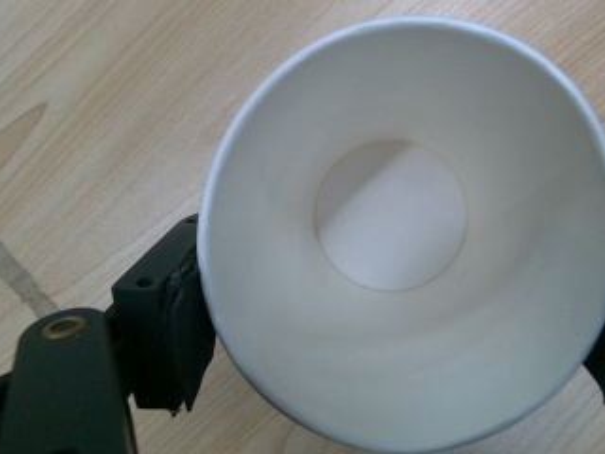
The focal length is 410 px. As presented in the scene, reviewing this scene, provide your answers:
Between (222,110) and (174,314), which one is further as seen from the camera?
(222,110)

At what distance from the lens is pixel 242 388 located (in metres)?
0.154

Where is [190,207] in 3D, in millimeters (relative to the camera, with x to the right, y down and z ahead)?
(-42, -7, 158)

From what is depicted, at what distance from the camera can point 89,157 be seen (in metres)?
0.163

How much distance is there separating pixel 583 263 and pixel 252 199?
0.220 ft

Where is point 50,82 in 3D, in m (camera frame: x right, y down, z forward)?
(-0.096, -0.055, 0.165)

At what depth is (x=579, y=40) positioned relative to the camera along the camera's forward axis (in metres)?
0.142

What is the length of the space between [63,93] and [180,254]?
12.1 cm

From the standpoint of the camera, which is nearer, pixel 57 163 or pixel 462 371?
pixel 462 371

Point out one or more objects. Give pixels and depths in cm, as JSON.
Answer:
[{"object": "cup", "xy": [413, 235], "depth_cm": 13.7}]

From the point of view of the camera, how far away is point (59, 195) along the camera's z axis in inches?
6.45

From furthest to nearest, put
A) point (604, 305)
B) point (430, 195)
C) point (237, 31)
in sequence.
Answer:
point (237, 31)
point (430, 195)
point (604, 305)

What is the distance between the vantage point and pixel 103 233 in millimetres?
162

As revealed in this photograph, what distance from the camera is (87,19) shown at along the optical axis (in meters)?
0.164

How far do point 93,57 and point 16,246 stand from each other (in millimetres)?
78

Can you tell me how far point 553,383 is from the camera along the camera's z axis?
0.069m

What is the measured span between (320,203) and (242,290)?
0.215ft

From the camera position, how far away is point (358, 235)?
0.462ft
